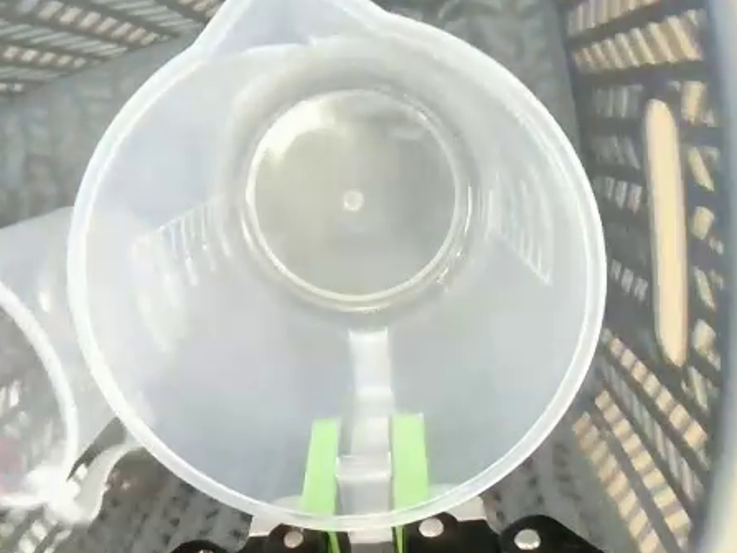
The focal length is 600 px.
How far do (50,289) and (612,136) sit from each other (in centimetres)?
20.2

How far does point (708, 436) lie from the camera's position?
0.155 meters

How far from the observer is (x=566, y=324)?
0.110m

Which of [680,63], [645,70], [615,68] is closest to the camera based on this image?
[680,63]

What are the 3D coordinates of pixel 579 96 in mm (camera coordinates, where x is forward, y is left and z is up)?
(228, -87, 73)

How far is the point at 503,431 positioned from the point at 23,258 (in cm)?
15.6

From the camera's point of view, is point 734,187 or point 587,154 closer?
point 734,187

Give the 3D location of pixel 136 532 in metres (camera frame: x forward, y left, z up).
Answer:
(0.240, 0.104, -0.116)

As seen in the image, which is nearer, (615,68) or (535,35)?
(615,68)

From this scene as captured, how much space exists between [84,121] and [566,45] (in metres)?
0.217

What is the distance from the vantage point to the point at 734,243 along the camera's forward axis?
0.130 metres

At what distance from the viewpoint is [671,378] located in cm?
18.2

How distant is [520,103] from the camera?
9.6cm

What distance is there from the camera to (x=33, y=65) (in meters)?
0.209

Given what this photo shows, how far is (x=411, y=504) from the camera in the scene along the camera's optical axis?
108 millimetres

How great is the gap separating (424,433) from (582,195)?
0.065 m

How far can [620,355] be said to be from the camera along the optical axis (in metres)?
0.233

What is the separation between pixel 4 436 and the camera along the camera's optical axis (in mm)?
198

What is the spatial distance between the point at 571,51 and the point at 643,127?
0.209 feet

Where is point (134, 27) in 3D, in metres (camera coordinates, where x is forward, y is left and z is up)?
(0.202, 0.087, 0.096)

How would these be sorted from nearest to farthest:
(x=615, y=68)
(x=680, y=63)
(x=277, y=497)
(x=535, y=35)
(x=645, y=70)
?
(x=277, y=497) → (x=680, y=63) → (x=645, y=70) → (x=615, y=68) → (x=535, y=35)

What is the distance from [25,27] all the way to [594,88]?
0.202m

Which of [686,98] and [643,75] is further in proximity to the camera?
[643,75]
